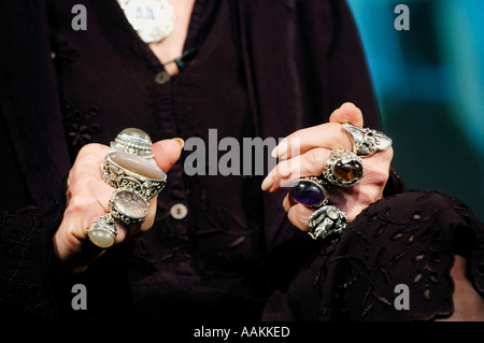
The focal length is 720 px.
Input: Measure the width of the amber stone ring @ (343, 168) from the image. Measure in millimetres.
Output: 27
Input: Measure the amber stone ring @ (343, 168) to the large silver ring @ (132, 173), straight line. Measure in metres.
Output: 0.150
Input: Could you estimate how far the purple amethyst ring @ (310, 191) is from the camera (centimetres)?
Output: 52.6
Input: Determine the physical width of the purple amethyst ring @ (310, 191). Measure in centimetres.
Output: 2.7
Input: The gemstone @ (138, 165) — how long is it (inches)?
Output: 1.6
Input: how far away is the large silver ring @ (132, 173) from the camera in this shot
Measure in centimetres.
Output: 49.9
